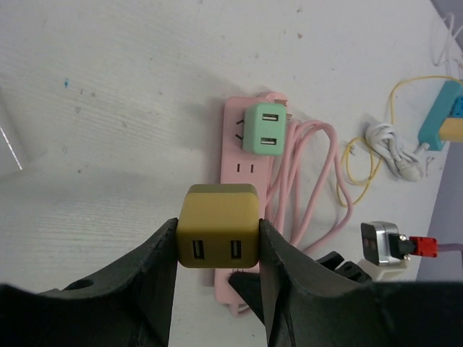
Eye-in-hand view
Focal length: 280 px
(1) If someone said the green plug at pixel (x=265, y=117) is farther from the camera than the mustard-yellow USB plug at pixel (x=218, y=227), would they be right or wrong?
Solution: right
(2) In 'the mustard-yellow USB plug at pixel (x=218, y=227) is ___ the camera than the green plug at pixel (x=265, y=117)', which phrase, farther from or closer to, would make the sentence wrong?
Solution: farther from
